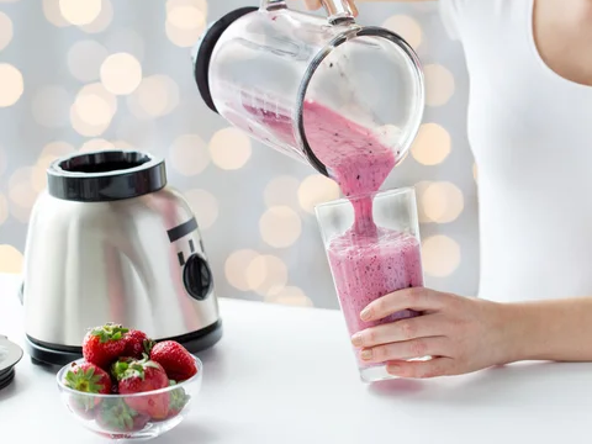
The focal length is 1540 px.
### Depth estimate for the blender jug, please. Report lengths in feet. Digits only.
4.1

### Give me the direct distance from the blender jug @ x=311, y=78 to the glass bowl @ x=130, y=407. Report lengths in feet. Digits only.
1.0

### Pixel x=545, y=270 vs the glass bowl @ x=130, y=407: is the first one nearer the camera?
no

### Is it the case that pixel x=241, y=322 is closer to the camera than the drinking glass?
no

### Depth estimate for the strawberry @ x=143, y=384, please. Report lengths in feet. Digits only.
3.8

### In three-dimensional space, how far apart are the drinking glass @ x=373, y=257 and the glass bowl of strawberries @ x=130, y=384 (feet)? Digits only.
0.7

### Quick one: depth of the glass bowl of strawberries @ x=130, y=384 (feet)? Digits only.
3.8

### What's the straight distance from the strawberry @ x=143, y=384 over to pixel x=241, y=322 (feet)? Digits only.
0.9

